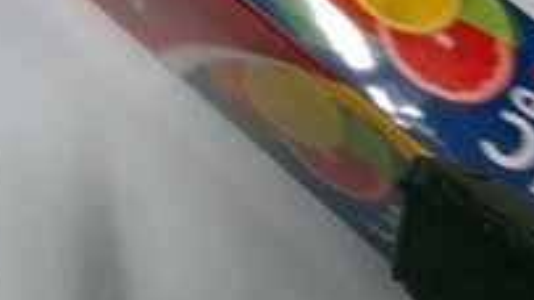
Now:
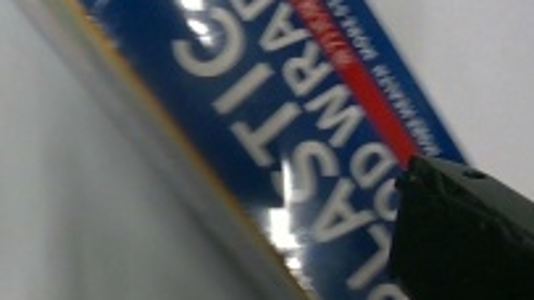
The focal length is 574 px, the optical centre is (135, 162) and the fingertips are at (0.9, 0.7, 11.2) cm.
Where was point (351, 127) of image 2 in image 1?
out of view
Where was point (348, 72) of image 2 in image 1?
out of view
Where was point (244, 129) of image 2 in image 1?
out of view
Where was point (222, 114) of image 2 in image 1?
out of view
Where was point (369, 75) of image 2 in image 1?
out of view
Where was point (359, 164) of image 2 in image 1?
out of view
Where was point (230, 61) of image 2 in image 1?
[532, 153]
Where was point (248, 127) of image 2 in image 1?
out of view
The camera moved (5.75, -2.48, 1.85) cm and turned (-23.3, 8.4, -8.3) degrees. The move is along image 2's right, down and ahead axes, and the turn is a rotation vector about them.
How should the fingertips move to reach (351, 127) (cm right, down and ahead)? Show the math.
Same point in image 1: out of view, so can't triangulate
Depth by eye ≈ 12.7 cm
Right of the camera = (x - centre x) × depth / focal length = (351 - 135) × 12.7 / 574 = 4.8 cm
Down from the camera = (y - centre y) × depth / focal length = (127 - 162) × 12.7 / 574 = -0.8 cm
From the fingertips = (right, down, depth) - fingertips = (4.8, -0.8, 12.7) - (0.9, 0.7, 11.2) = (3.9, -1.5, 1.5) cm
Between the fingers? no
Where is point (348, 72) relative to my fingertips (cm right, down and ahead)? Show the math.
Same point in image 1: out of view, so can't triangulate
Depth by eye ≈ 12.5 cm
Right of the camera = (x - centre x) × depth / focal length = (348 - 135) × 12.5 / 574 = 4.6 cm
Down from the camera = (y - centre y) × depth / focal length = (72 - 162) × 12.5 / 574 = -2.0 cm
From the fingertips = (right, down, depth) - fingertips = (4.6, -2.0, 12.5) - (0.9, 0.7, 11.2) = (3.7, -2.7, 1.3) cm
Between the fingers? no
